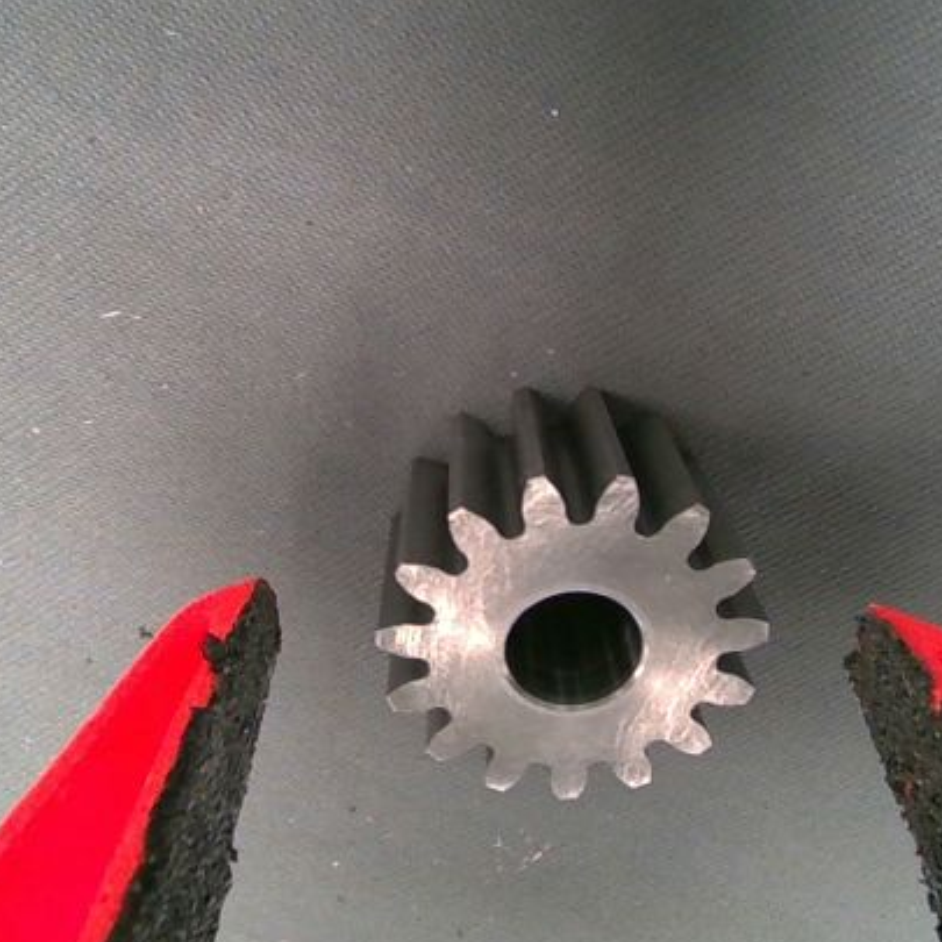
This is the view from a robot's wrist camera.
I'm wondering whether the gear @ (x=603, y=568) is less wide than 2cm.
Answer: No
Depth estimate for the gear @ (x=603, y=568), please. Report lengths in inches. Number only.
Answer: 3.6
